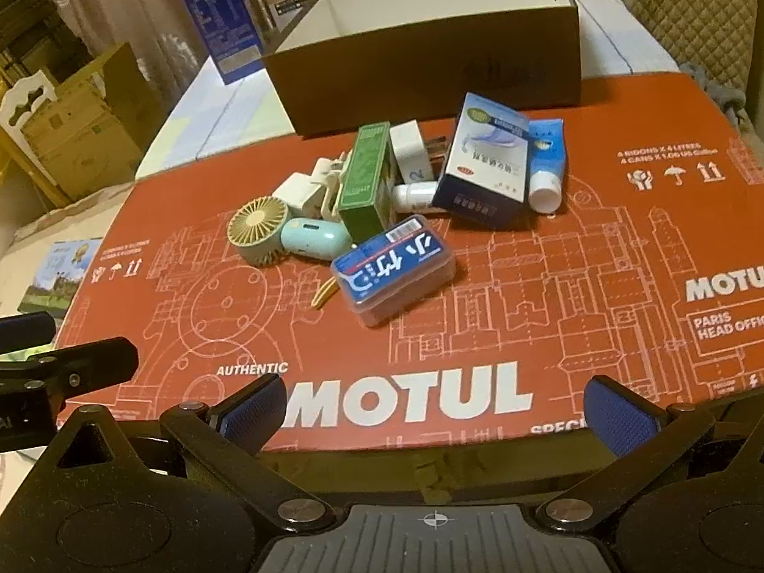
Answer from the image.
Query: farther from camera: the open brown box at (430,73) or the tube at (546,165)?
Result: open brown box
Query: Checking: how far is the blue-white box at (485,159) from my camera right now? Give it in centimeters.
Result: 35.9
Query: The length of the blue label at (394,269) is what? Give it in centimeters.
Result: 8.0
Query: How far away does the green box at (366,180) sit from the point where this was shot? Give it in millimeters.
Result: 367
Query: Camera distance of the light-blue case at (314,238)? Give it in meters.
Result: 0.378
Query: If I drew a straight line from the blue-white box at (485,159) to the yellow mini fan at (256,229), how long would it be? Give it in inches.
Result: 8.4
